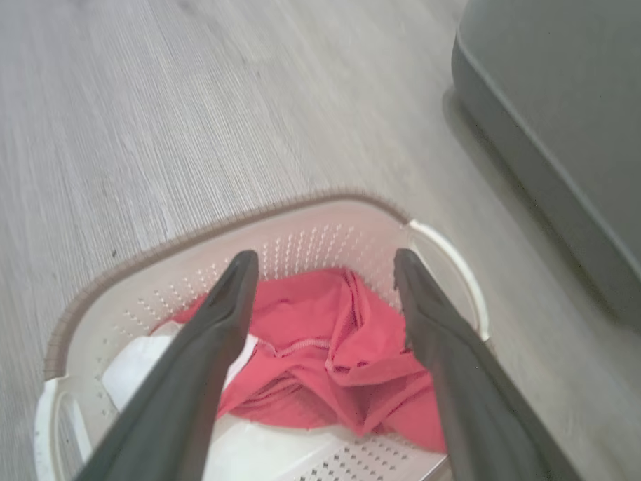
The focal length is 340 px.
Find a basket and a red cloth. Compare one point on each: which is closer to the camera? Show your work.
Basket: at (336, 229), depth: about 35.4 cm
Red cloth: at (330, 373), depth: about 31.0 cm
Depths: 31.0 < 35.4
Answer: red cloth
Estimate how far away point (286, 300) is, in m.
0.377
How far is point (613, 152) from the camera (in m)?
0.379
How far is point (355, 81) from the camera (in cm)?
60.7
